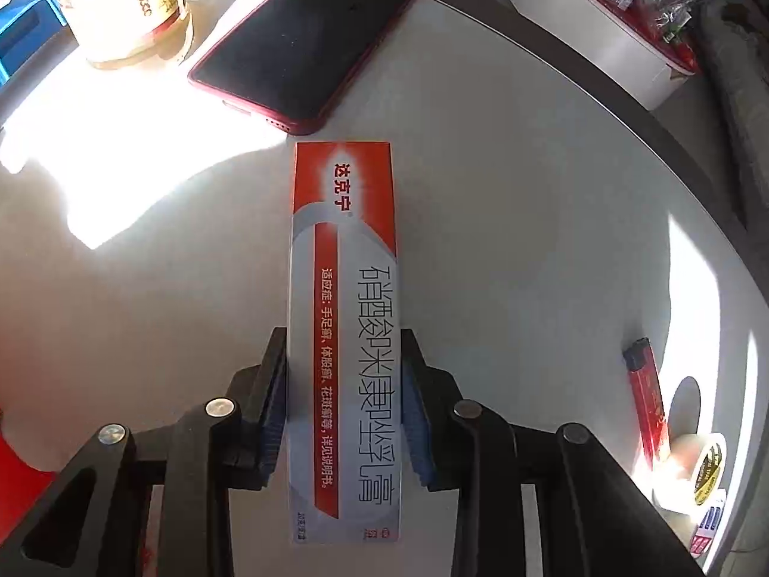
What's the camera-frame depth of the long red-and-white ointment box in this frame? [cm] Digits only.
9.2
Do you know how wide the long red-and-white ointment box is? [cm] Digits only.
2.9
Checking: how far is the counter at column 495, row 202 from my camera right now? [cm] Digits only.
14.5
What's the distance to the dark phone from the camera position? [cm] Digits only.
15.6
